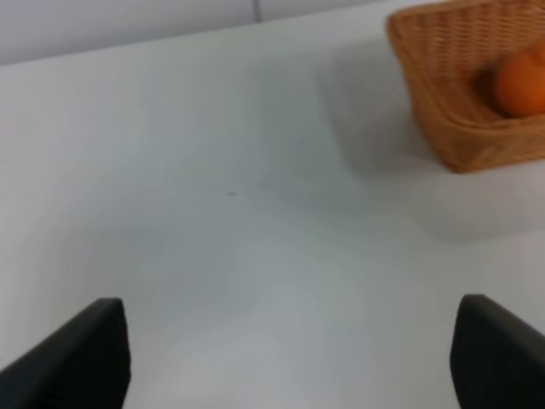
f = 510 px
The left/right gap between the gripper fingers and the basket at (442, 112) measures 14 cm to the right.
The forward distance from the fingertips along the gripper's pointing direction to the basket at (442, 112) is 32 cm.
